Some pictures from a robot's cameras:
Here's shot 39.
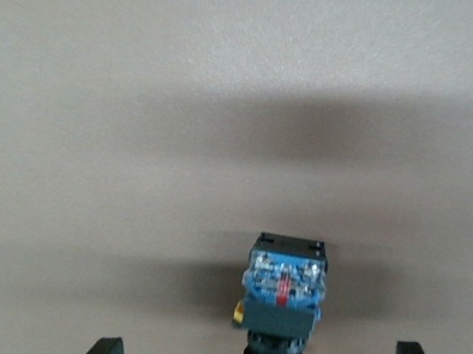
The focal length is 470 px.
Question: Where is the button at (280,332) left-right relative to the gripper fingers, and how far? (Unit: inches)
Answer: right by 0.2

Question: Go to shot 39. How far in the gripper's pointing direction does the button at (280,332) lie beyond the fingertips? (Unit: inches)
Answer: 1.5

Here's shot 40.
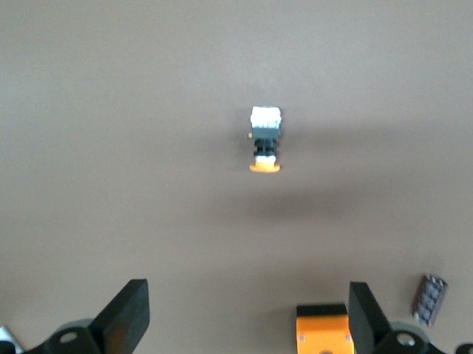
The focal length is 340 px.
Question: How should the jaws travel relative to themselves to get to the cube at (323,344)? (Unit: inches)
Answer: right by 3.0 / down by 7.8 / forward by 9.8

